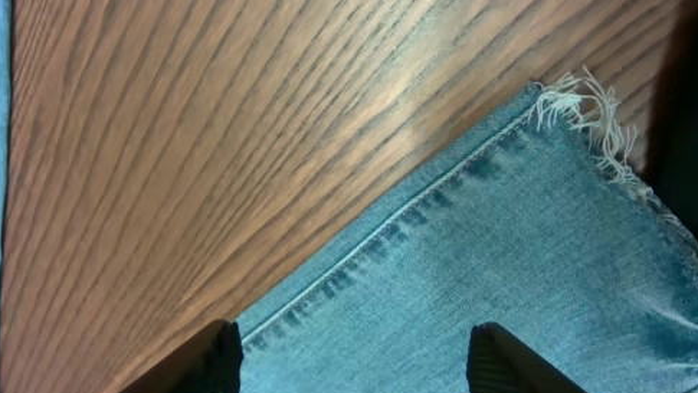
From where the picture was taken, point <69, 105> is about 228 mm away.
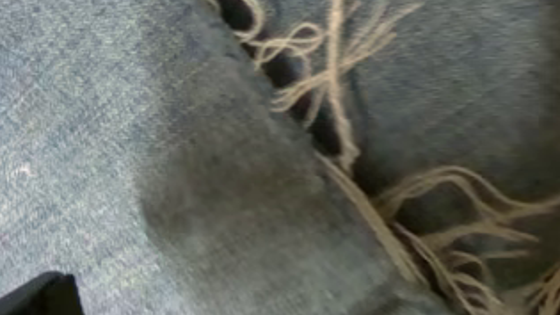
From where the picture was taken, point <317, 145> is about 100 mm away.
